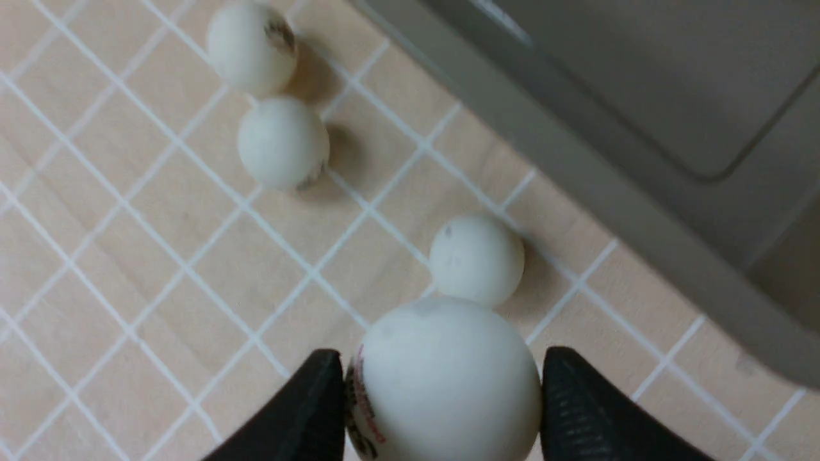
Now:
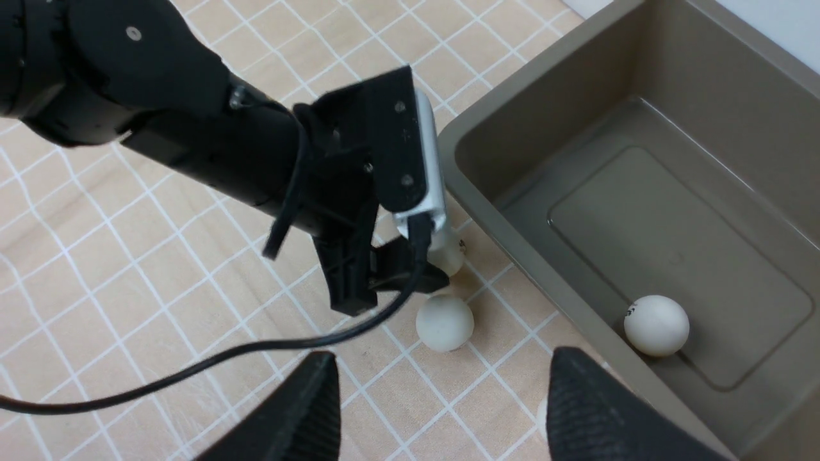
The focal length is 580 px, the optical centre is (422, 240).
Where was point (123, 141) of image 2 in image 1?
moved
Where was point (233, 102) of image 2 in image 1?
moved
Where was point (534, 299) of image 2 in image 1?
[423, 96]
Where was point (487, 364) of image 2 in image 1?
[362, 202]
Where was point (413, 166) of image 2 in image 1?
moved
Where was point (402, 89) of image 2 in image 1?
moved
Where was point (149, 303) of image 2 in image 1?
out of view
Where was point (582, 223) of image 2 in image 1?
out of view
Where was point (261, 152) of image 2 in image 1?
moved
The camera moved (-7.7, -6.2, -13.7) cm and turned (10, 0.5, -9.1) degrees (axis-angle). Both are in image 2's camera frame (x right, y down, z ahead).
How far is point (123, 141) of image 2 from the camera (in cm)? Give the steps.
In image 1: it moved, so can't triangulate
Depth ≈ 23.7 cm
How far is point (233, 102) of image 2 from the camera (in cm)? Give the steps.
In image 1: it moved, so can't triangulate
Depth ≈ 26.3 cm
